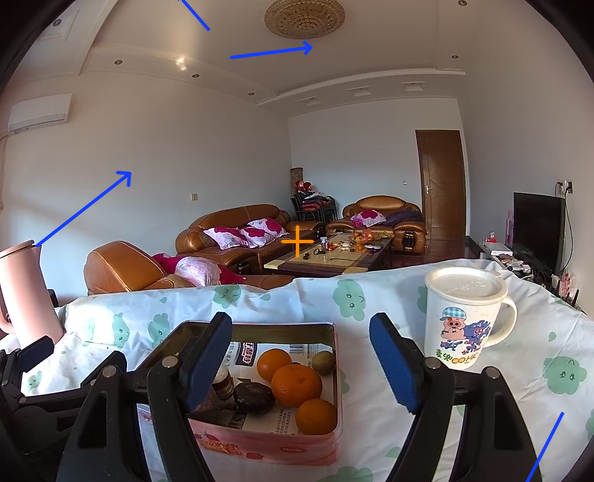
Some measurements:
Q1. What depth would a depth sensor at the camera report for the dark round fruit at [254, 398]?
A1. Along the camera's viewing axis, the dark round fruit at [254, 398] is 6.7 in out.

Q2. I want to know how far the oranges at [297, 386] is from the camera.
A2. The depth at the oranges at [297, 386] is 6.8 in.

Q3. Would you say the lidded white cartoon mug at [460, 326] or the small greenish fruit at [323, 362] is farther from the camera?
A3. In this photo, of the lidded white cartoon mug at [460, 326] and the small greenish fruit at [323, 362], the more distant one is the small greenish fruit.

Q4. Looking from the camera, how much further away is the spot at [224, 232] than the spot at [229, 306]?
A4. The front-to-back separation from the spot at [229, 306] back to the spot at [224, 232] is 84.2 in.

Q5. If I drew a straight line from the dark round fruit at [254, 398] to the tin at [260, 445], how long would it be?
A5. The dark round fruit at [254, 398] and the tin at [260, 445] are 2.3 in apart.

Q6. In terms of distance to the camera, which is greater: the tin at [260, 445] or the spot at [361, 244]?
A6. In this photo, of the tin at [260, 445] and the spot at [361, 244], the more distant one is the spot at [361, 244].

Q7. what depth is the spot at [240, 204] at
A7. The spot at [240, 204] lies at roughly 133.8 in from the camera.

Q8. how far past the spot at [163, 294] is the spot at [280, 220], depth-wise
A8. Depth-wise, the spot at [280, 220] exceeds the spot at [163, 294] by 133.0 in.

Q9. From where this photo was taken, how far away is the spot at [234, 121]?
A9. The camera is separated from the spot at [234, 121] by 123.3 in.

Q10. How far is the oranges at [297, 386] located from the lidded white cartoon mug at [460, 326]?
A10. The oranges at [297, 386] and the lidded white cartoon mug at [460, 326] are 6.3 in apart.

